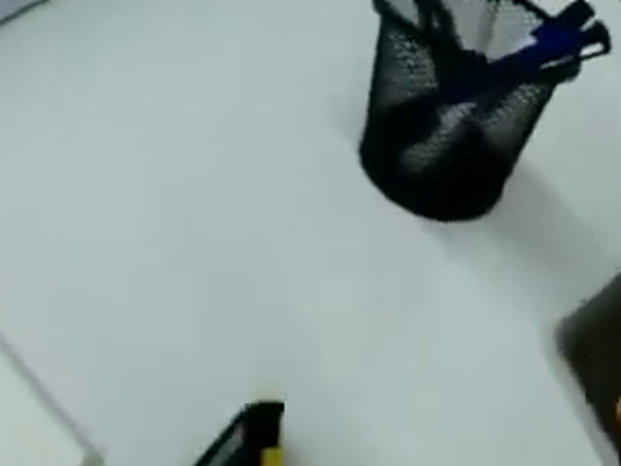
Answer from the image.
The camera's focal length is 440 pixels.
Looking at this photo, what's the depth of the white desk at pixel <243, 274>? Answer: Around 0.197 m
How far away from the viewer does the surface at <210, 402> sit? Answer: Around 0.164 m
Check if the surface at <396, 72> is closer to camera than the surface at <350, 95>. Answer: Yes
